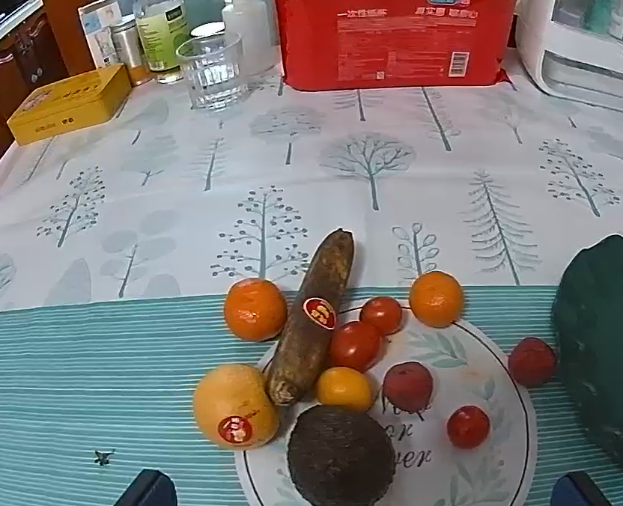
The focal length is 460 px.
What is the distance between the brown banana at pixel (313, 314) and the sticker at pixel (236, 430), measured point to point?
(A) 199 mm (B) 95 mm
(B) 95 mm
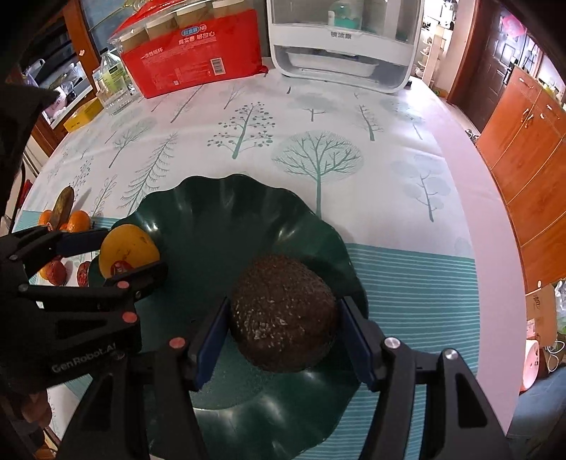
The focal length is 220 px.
What is the distance between the counter at pixel (389, 149) and the point at (310, 234), measured point to point?
(A) 270 mm (B) 171 mm
(B) 171 mm
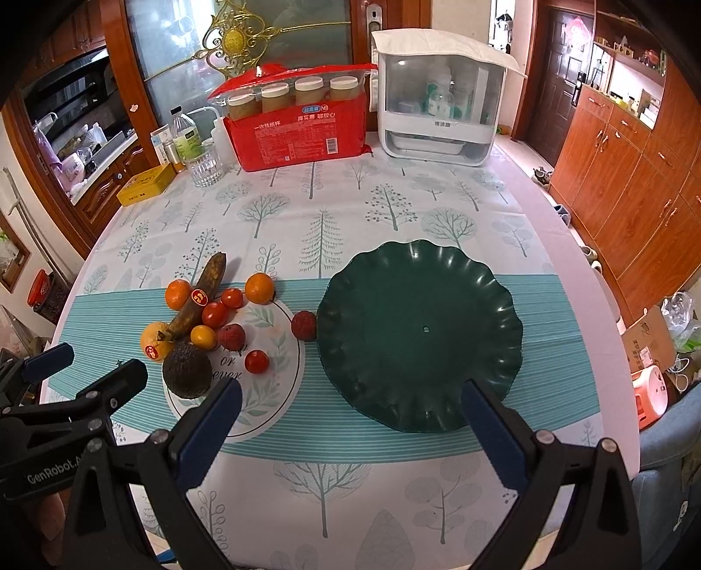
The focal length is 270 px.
What is the distance between the point at (503, 356) and the point at (433, 505), measured point to point?
(A) 113 mm (B) 180 mm
(B) 180 mm
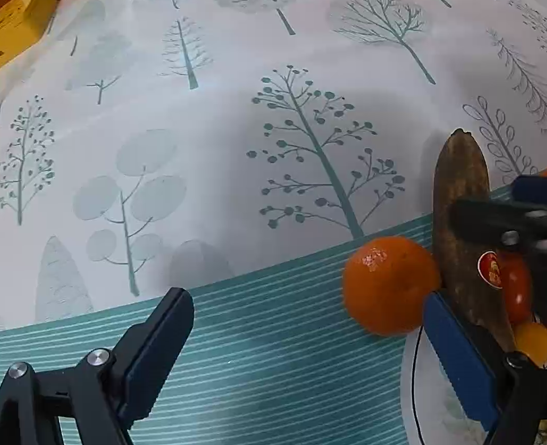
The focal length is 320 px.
What is the distance between the point at (256, 300) and the point at (372, 430), measured point to point?
(A) 148 mm (B) 94 mm
(B) 94 mm
